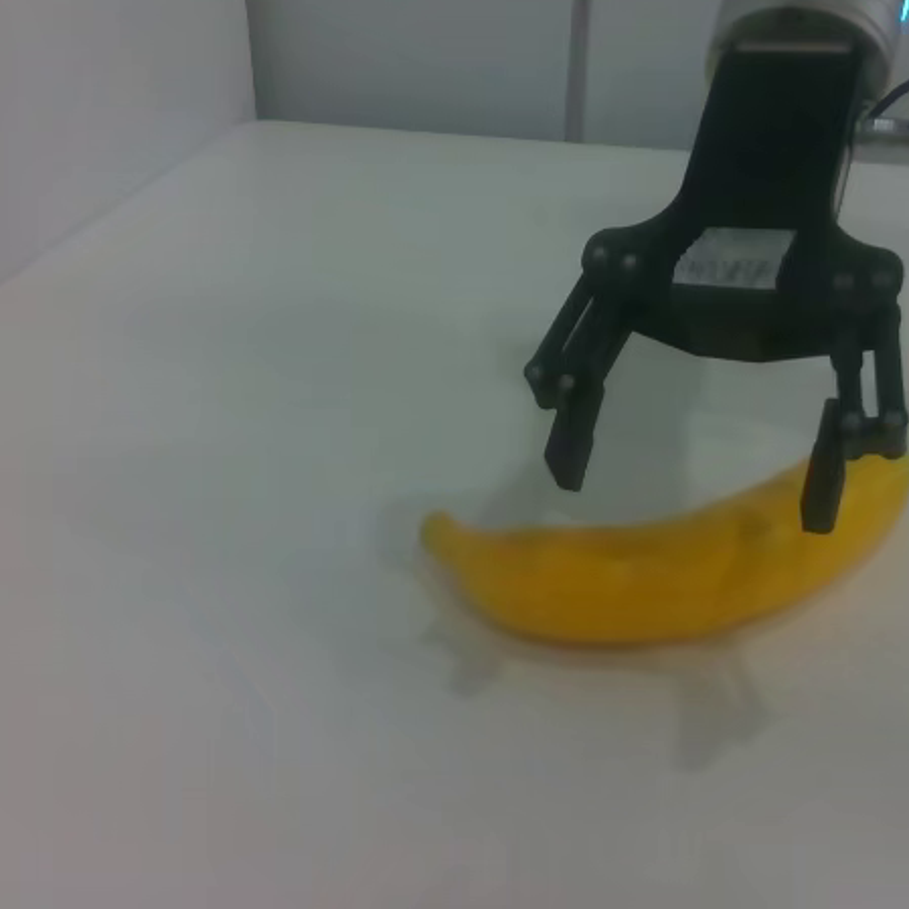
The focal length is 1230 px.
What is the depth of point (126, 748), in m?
0.354
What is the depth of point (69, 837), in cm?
32.8
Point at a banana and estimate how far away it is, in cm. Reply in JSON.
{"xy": [654, 582], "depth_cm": 37.8}
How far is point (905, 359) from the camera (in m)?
0.549
